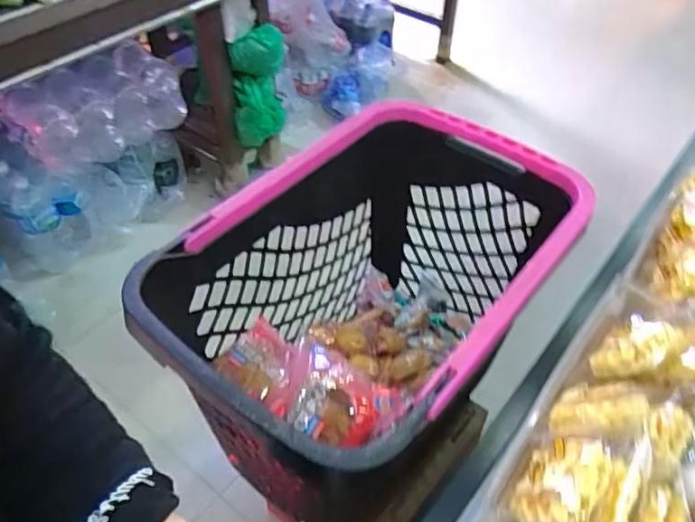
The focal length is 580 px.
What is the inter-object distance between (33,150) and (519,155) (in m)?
1.32

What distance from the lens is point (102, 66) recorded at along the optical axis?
1.68 meters

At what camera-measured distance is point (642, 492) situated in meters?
0.43

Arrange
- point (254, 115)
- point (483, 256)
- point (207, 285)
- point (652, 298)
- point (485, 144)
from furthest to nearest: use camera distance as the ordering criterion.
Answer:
point (254, 115), point (483, 256), point (485, 144), point (207, 285), point (652, 298)

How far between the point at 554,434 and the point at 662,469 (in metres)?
0.08

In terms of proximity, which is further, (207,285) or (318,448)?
(207,285)

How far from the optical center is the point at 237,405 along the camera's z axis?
1.825 ft

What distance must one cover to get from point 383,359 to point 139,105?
113.5 centimetres

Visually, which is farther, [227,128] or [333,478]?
[227,128]

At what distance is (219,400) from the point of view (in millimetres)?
565

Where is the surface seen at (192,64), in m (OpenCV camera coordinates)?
(-0.620, -0.784, 2.344)

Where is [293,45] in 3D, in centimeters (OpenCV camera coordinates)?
(-24.6, -98.4, 267.2)

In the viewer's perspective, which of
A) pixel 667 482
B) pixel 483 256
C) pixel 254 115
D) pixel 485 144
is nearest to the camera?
pixel 667 482

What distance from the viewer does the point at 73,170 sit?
61.64 inches

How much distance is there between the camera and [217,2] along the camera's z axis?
1.51m

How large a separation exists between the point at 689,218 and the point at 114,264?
1.64 meters

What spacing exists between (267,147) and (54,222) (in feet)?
2.44

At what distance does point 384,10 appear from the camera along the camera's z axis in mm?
2509

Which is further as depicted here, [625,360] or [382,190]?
[382,190]

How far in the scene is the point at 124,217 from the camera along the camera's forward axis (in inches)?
72.01

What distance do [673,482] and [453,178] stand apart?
61.4cm

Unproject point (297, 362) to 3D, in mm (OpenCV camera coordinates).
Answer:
(-69, 143, 813)

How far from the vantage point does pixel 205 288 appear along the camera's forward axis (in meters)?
0.78
